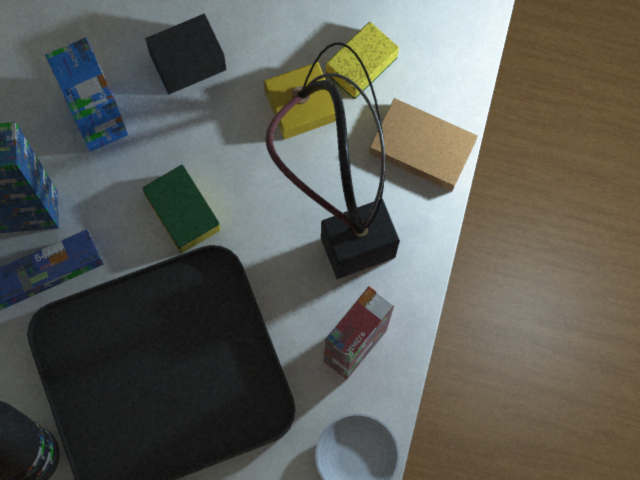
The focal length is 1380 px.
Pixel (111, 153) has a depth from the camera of 7 feet.
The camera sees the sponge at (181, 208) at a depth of 6 feet.
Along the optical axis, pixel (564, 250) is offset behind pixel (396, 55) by 2 feet.
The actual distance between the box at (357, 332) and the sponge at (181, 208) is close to 1 foot.
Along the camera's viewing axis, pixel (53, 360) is 6 feet out.
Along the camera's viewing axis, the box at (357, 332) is 6 feet out.
